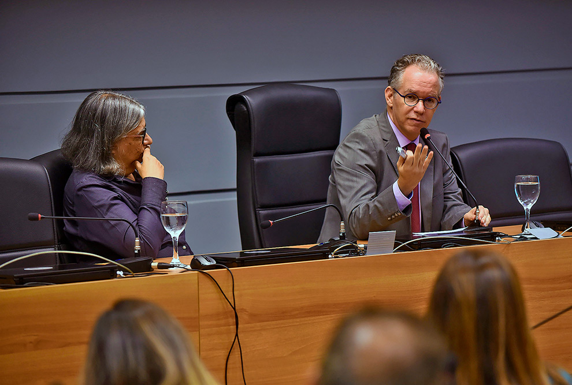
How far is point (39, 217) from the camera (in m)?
5.88
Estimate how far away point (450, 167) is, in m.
6.54
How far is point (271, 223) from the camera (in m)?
6.11
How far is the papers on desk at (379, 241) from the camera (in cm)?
593.1
